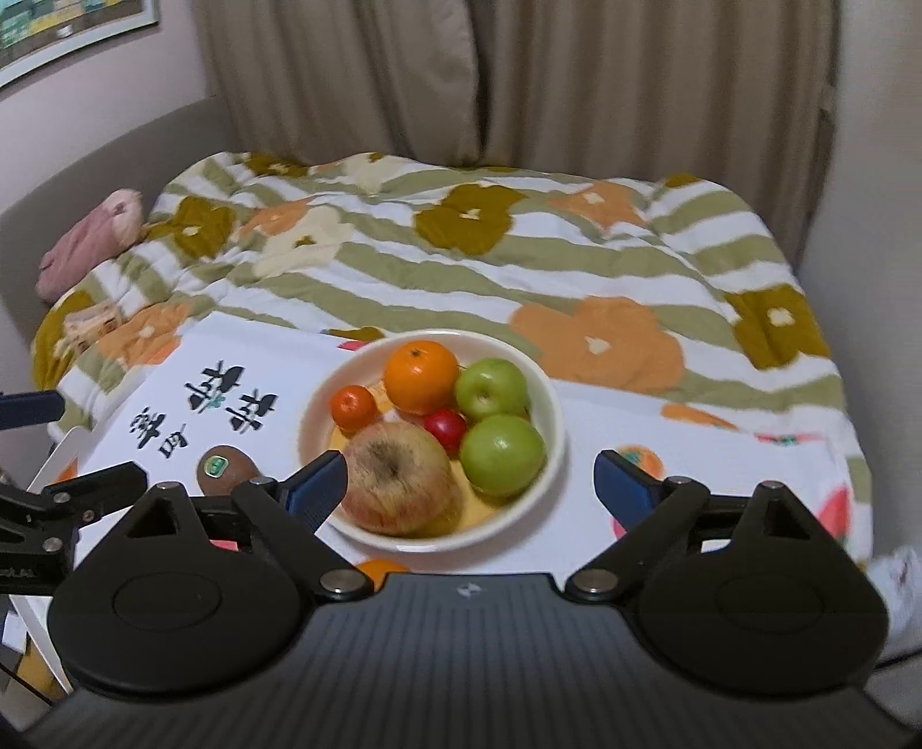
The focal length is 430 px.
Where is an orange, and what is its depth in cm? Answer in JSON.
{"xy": [420, 373], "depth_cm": 32.5}
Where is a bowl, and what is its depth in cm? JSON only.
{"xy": [366, 365], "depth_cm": 36.9}
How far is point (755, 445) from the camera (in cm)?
30.1
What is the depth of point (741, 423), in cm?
50.5
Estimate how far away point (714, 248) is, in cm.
82.1
